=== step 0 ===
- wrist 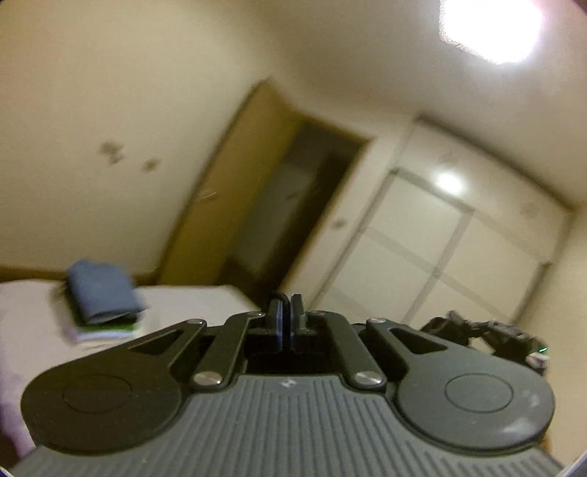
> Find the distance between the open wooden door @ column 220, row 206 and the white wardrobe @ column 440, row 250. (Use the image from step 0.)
2.12 metres
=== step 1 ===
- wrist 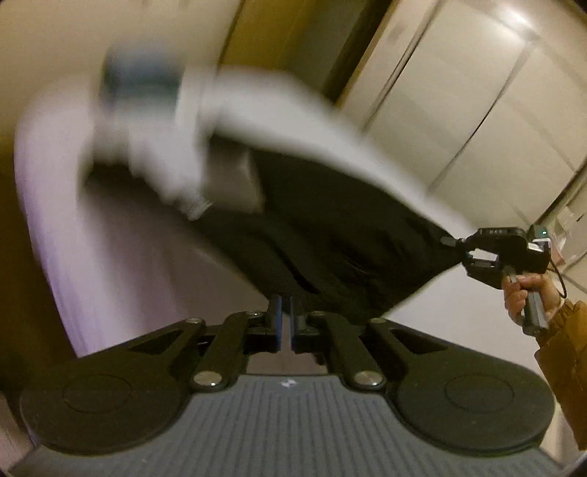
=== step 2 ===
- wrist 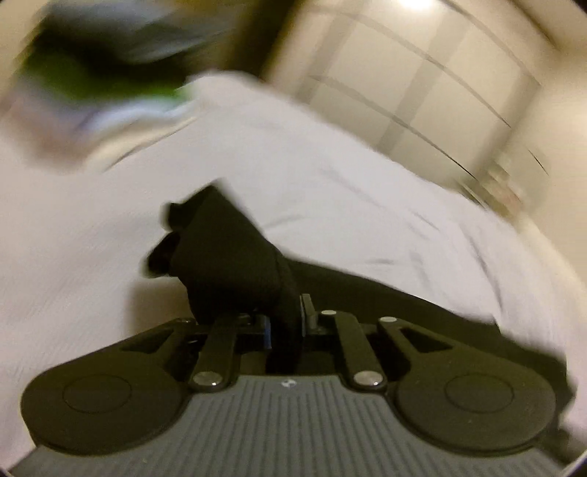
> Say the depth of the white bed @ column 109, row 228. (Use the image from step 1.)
0.51 metres
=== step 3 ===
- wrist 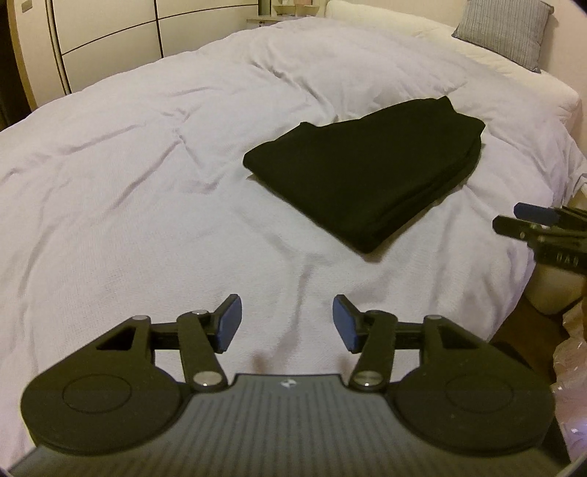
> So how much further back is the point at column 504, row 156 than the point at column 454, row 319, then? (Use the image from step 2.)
1.51 metres
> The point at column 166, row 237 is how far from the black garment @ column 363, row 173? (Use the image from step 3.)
0.26 metres
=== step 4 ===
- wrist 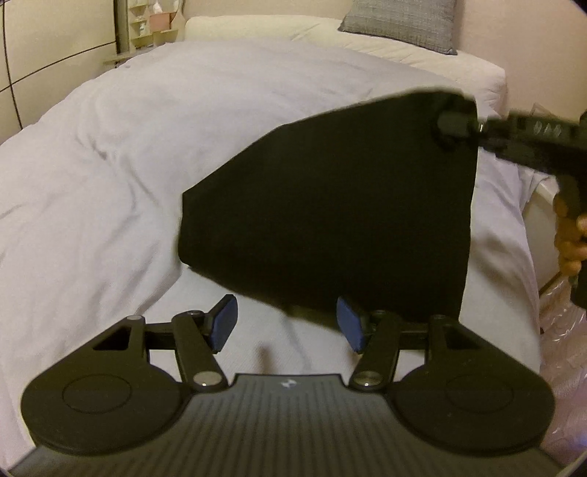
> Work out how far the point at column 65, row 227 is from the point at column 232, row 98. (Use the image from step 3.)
0.46 metres
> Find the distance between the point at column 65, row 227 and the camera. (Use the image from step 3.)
0.32 metres
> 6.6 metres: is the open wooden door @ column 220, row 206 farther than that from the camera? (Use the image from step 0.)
no
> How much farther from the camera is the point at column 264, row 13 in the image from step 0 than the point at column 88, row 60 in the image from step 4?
0.38 metres
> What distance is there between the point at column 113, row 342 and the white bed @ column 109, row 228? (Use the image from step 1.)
0.25 metres
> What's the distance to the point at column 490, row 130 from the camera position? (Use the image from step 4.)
0.14 metres
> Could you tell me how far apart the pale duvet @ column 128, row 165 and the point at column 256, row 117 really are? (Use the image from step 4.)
0.21 metres
